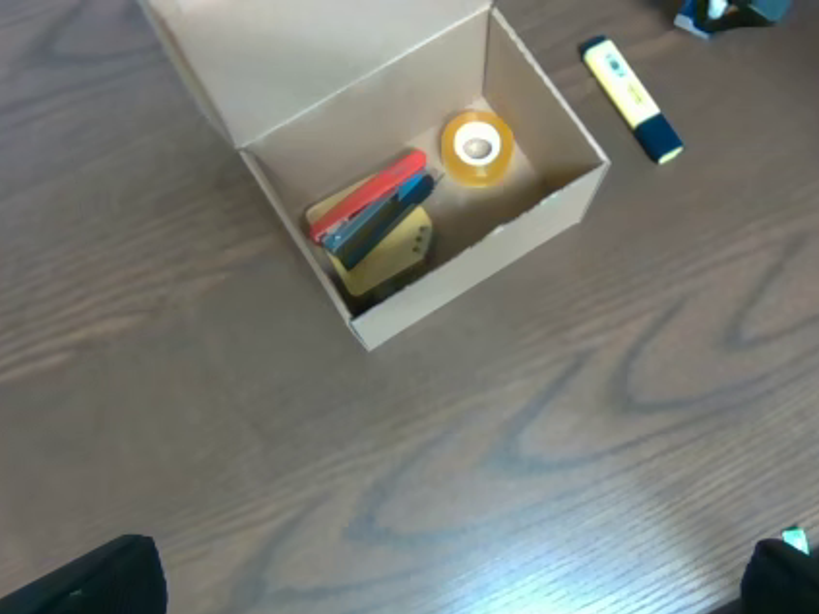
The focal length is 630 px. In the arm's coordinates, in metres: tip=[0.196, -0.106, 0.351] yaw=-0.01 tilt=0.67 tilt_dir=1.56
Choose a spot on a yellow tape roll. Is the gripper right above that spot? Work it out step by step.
Yellow tape roll: at (477, 138)
Where the gripper would land: (444, 502)
Offset right in the picture: about 0.022 m
Offset up in the picture: about 0.274 m
Picture right, in the arm's axes = (cos(yaw), sin(yaw)) = (cos(-0.01), sin(-0.01)) = (1.000, -0.010)
Picture up, in the arm's axes = (-sin(yaw), cos(yaw)) = (0.010, 1.000)
Move = offset right * picture right + offset up * picture up = 0.022 * (1.000, -0.010) + 0.274 * (0.010, 1.000) = (0.025, 0.274) m
New position = tip + move = (0.196, -0.106) + (0.025, 0.274) = (0.221, 0.168) m
Distance to move = sqrt(0.025^2 + 0.274^2) = 0.275 m
Lined up (within 0.02 m)? 0.275 >= 0.02, so no
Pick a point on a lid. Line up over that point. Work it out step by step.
Lid: at (272, 51)
Where the gripper would land: (444, 502)
Offset right in the picture: about -0.117 m
Offset up in the picture: about 0.290 m
Picture right, in the arm's axes = (cos(yaw), sin(yaw)) = (cos(-0.01), sin(-0.01)) = (1.000, -0.010)
Picture up, in the arm's axes = (-sin(yaw), cos(yaw)) = (0.010, 1.000)
Move = offset right * picture right + offset up * picture up = -0.117 * (1.000, -0.010) + 0.290 * (0.010, 1.000) = (-0.114, 0.291) m
New position = tip + move = (0.196, -0.106) + (-0.114, 0.291) = (0.082, 0.185) m
Distance to move = sqrt((-0.114)^2 + 0.291^2) = 0.313 m
Already lined up (within 0.02 m)? 0.313 >= 0.02, so no
